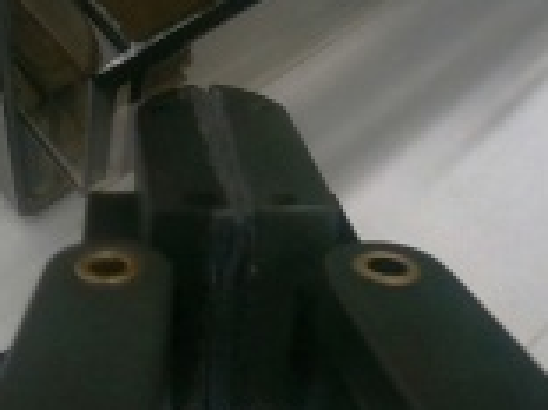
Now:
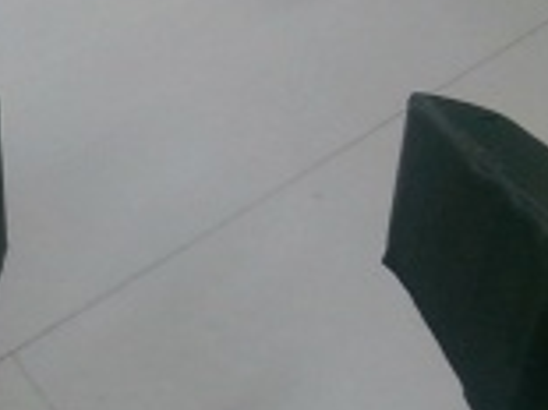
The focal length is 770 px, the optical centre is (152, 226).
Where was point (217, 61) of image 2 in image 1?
out of view
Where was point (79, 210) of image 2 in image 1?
out of view
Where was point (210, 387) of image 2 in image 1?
out of view
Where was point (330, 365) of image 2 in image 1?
out of view
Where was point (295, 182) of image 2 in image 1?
out of view
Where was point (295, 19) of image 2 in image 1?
out of view
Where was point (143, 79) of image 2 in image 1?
out of view
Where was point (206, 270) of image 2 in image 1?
out of view
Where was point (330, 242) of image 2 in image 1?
out of view
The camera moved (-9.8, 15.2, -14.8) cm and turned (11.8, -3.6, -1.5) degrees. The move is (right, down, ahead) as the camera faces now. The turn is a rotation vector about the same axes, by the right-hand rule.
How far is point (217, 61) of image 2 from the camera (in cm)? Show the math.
Match in image 1: out of view, so can't triangulate
Depth ≈ 24.6 cm
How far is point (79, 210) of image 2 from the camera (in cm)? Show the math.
Match in image 1: out of view, so can't triangulate
Depth ≈ 20.9 cm
